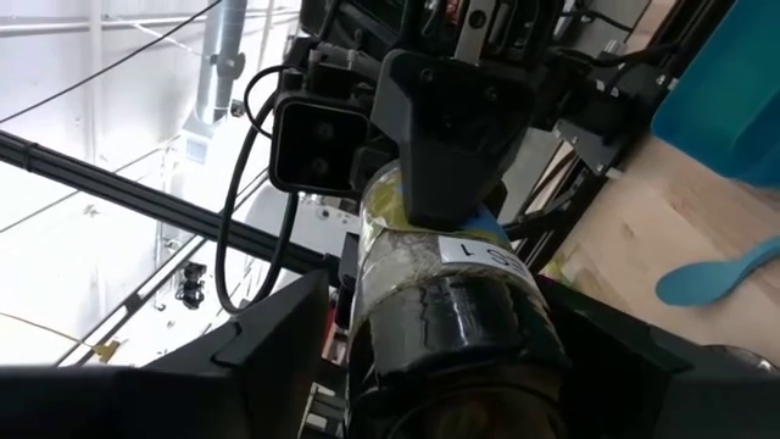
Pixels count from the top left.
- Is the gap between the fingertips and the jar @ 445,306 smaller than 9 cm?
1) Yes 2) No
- 1)
